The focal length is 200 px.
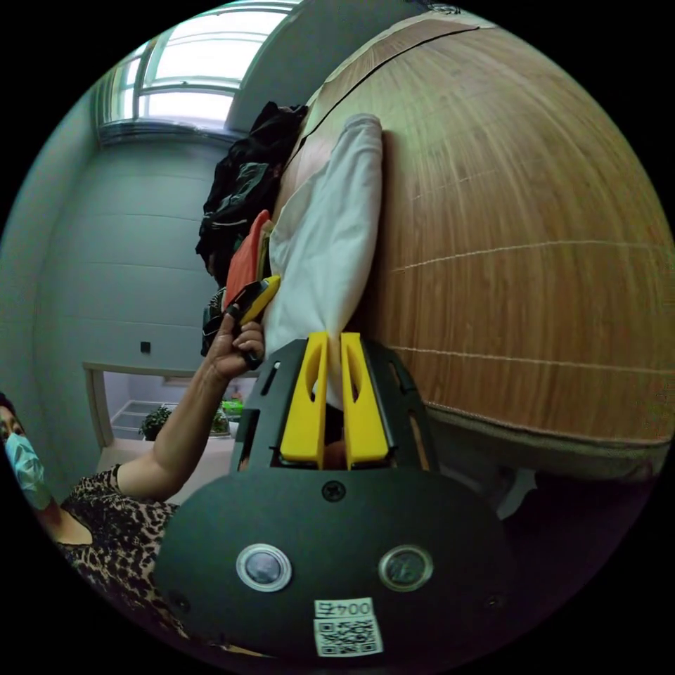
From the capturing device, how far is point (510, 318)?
3.39 inches

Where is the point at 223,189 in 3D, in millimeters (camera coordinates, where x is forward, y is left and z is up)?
(678, 564, 741)

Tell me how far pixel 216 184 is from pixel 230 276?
1.954 feet

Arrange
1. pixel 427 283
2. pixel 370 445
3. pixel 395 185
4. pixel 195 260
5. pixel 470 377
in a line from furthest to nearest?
pixel 195 260, pixel 395 185, pixel 427 283, pixel 470 377, pixel 370 445

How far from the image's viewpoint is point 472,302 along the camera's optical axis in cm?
10.6

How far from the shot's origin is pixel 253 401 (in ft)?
0.245

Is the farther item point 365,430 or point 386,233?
point 386,233

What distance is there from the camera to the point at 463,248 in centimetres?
11.1

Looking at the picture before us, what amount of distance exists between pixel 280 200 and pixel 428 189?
669mm

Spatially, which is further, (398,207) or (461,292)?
(398,207)

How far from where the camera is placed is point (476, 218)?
0.100 m

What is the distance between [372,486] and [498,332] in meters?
0.106

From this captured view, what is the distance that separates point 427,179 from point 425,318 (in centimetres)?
13.1

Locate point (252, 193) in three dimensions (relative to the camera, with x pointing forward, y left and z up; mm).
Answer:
(605, 353, 599)

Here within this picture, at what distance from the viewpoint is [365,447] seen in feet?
0.202

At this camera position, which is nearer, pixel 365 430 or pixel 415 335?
pixel 365 430

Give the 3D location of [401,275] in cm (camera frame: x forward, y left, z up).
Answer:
(15.6, -5.3, 5.7)

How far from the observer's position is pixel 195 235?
4.976ft

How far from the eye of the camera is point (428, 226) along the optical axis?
134 millimetres

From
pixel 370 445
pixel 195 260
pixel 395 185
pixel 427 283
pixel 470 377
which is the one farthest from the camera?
pixel 195 260

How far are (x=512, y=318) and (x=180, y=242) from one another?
2.422 metres

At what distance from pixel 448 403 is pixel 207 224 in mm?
1235

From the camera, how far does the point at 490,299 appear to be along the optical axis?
0.097 m
